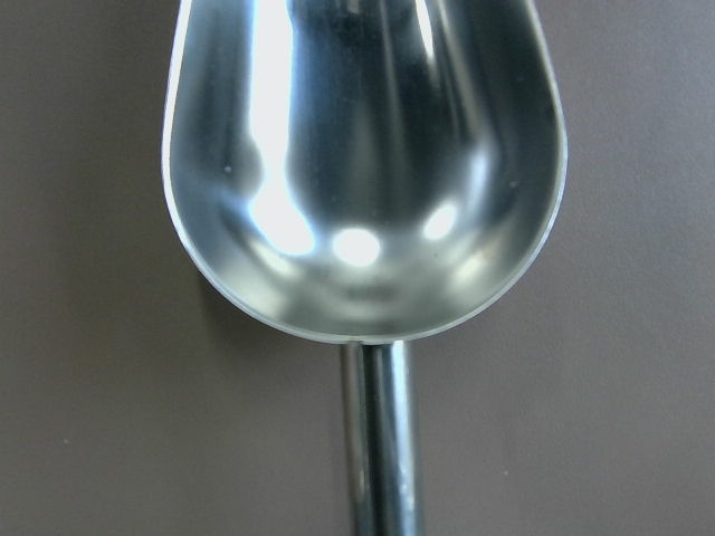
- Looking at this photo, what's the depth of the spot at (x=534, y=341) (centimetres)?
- Its depth is about 17.5 cm.
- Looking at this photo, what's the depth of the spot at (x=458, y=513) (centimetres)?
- Its depth is about 18.1 cm.
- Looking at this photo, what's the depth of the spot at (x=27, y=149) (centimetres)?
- Its depth is about 17.3 cm.
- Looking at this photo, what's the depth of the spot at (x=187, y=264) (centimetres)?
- Its depth is about 17.6 cm.
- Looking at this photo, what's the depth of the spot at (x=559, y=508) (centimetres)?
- Its depth is about 18.0 cm.
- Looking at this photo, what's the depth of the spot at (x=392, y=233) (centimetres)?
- Its depth is about 13.7 cm.
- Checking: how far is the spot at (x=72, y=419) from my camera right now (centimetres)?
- Its depth is about 18.1 cm.
